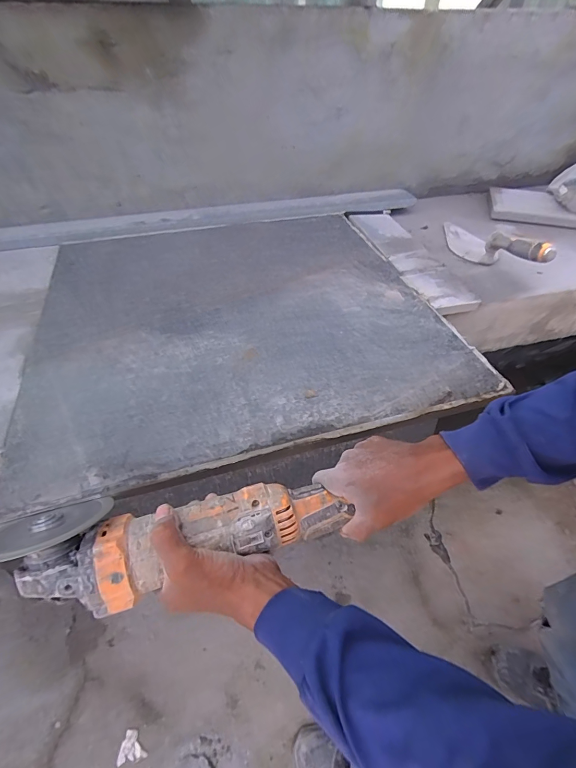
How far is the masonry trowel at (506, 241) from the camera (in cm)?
73.3
